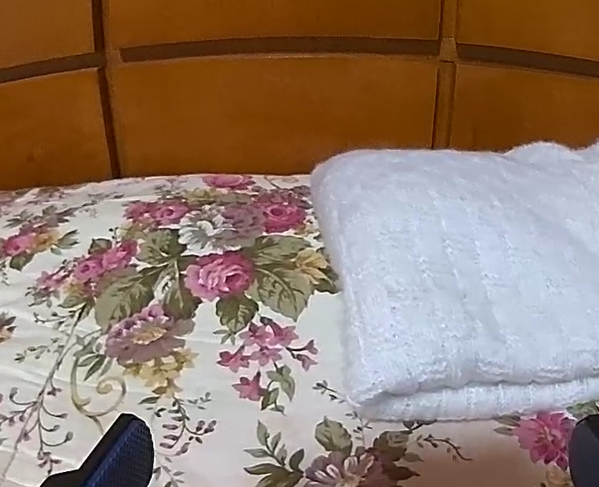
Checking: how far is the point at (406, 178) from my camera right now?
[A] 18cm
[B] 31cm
B
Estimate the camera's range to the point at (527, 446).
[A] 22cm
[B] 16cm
A
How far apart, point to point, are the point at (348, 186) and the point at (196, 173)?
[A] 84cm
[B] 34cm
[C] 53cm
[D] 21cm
B
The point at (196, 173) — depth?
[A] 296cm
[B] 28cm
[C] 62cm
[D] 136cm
C
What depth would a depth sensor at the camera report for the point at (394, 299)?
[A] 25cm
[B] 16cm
A
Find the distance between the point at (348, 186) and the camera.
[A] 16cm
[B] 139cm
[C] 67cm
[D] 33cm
D
